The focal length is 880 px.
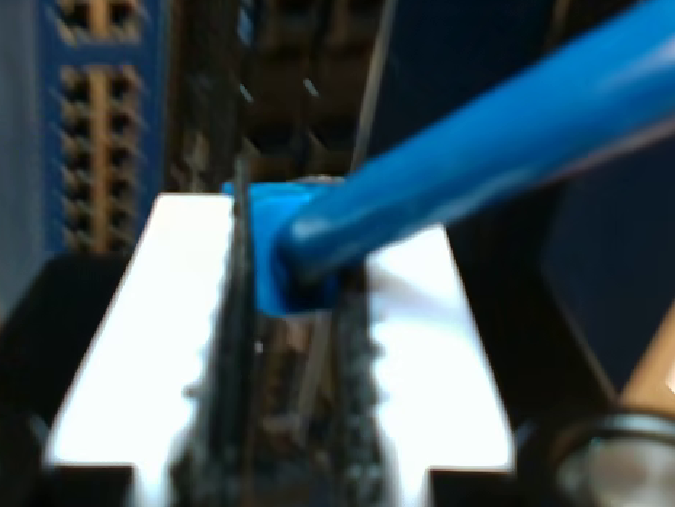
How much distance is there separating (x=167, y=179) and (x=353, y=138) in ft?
0.253

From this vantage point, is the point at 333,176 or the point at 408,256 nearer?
the point at 408,256

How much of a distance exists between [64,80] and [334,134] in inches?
4.22

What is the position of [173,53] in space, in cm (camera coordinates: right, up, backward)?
(-5.7, 7.0, -30.5)

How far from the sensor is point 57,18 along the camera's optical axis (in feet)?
0.931

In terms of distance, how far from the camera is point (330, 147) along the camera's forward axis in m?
0.357

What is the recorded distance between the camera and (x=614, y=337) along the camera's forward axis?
1.426 ft

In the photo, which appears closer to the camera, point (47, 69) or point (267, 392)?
point (47, 69)

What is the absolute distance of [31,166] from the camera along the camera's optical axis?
12.79 inches

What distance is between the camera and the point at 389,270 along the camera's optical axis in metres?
0.092

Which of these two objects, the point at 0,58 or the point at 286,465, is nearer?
the point at 0,58

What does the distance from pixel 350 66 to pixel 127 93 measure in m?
0.084

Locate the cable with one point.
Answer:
(527, 114)

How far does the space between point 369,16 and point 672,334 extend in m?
0.183

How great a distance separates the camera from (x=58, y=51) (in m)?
0.291

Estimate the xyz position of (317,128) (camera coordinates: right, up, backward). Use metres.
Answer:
(-0.008, 0.049, -0.348)

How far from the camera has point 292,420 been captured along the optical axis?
0.466 m

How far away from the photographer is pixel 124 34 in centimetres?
29.5
